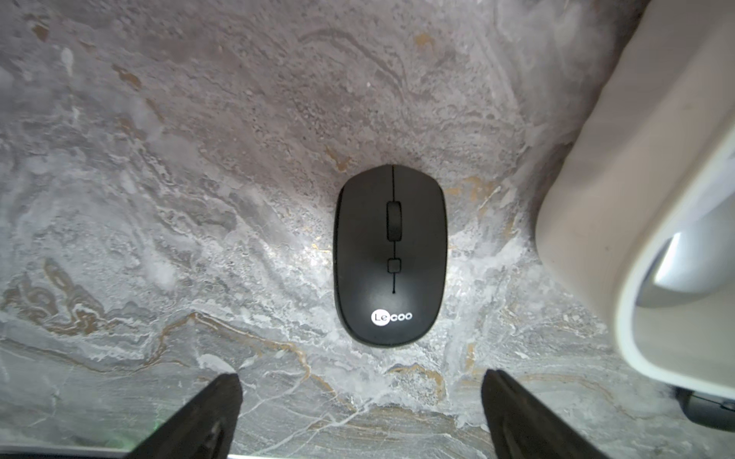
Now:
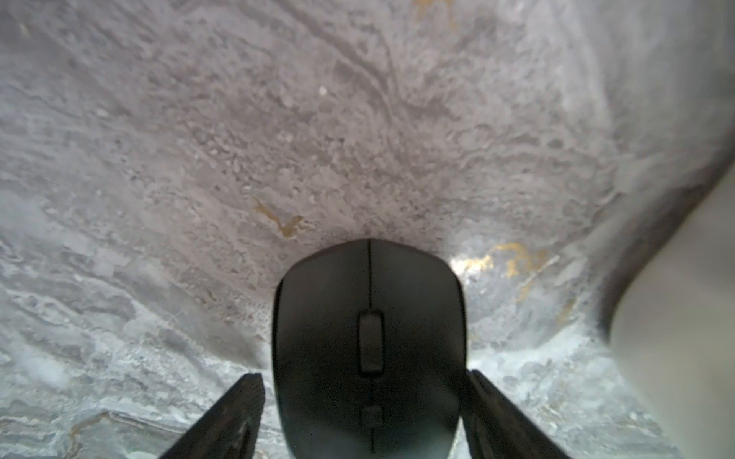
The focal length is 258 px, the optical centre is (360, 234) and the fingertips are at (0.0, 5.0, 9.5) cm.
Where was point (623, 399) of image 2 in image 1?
[556, 302]
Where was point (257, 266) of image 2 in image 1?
[320, 191]
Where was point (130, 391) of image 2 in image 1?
[216, 293]
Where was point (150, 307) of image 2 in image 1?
[246, 221]
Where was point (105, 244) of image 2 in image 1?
[229, 173]
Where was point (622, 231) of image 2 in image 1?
[534, 170]
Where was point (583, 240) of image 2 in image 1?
[512, 176]
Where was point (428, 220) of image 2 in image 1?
[423, 161]
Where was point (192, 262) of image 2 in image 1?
[280, 187]
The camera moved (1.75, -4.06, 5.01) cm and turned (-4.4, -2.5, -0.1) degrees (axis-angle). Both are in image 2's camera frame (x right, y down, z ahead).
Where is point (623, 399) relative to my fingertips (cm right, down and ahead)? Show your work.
Match in image 1: (556, 302)
Lens distortion: small
Without the rotation = (556, 302) rotated by (4.4, 2.5, 0.1) degrees = (571, 284)
Shift in y = 284 - 399 = -115 px
Pixels from centre = 284 - 234 = 50 px
Depth = (focal length * move down - pixels from centre * move ahead) / shift = (258 * (-4.06) - 50 * 5.01) / (-115) = (-1047.48 - 250.5) / (-115) = -1297.98 / (-115) = 11.3 cm
Right of the camera: about 11.6 cm
Down from the camera: about 6.8 cm
Offset = (right, down, depth) - fingertips = (11.6, 6.8, 11.3) - (0.0, 5.0, 9.5) = (11.6, 1.8, 1.8) cm
Between the fingers? no
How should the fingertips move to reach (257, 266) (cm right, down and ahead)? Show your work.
Match in image 1: (320, 191)
Lens distortion: small
Without the rotation = (320, 191) rotated by (4.4, 2.5, 0.1) degrees = (331, 171)
Shift in y = 171 - 266 = -95 px
Pixels from centre = 171 - 234 = -63 px
Depth = (focal length * move down - pixels from centre * move ahead) / shift = (258 * (-4.06) - (-63) * 5.01) / (-95) = (-1047.48 - (-315.63)) / (-95) = -731.85 / (-95) = 7.7 cm
Right of the camera = (x - centre x) * depth / focal length = (257 - 360) * 7.7 / 258 = -3.1 cm
Down from the camera = (y - centre y) * depth / focal length = (266 - 234) * 7.7 / 258 = 1.0 cm
Offset = (right, down, depth) - fingertips = (-3.1, 1.0, 7.7) - (0.0, 5.0, 9.5) = (-3.1, -4.0, -1.8) cm
Between the fingers? no
